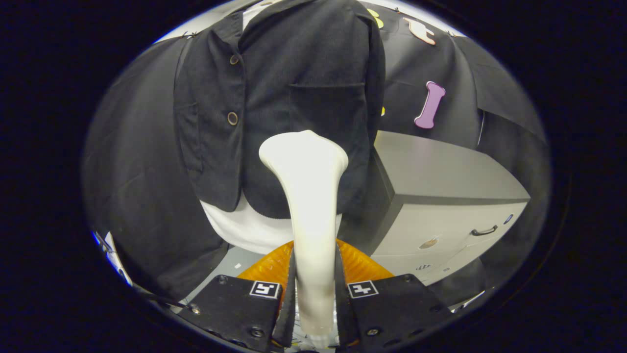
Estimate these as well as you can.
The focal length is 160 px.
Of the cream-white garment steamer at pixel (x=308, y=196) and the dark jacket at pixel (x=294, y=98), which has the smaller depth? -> The cream-white garment steamer
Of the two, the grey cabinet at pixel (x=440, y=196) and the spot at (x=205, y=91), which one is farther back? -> The spot at (x=205, y=91)
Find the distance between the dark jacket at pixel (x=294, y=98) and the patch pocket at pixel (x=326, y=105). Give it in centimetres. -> About 4.5 cm
